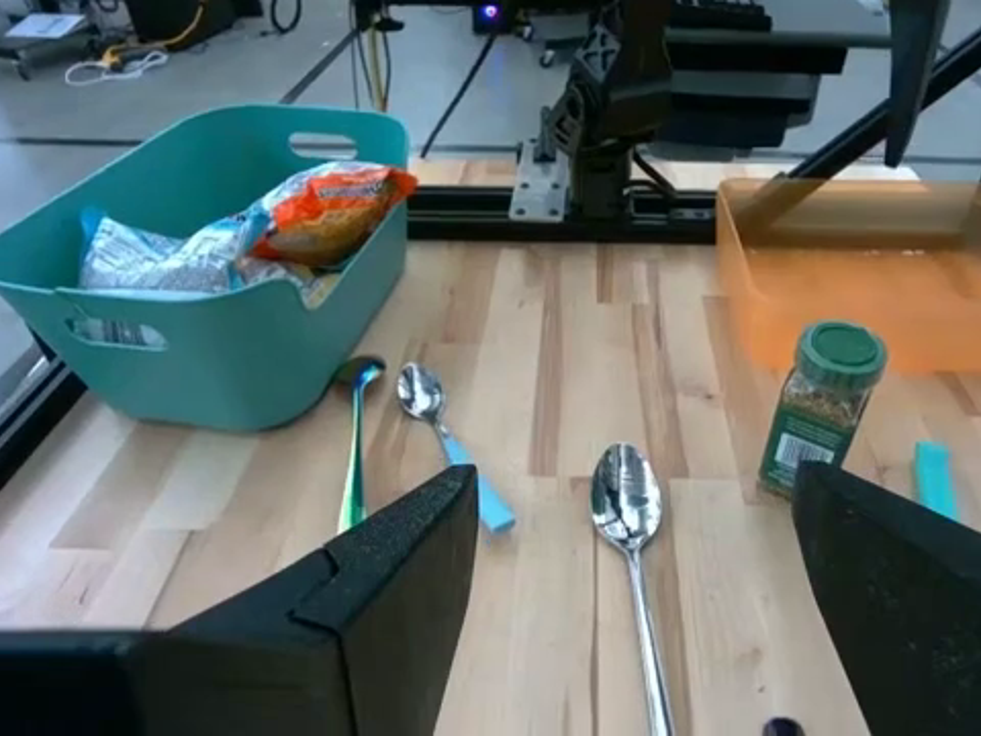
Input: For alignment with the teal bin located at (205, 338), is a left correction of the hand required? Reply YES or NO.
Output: YES.
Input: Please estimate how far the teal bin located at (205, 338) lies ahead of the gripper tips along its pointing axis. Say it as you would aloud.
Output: Twenty-five centimetres.
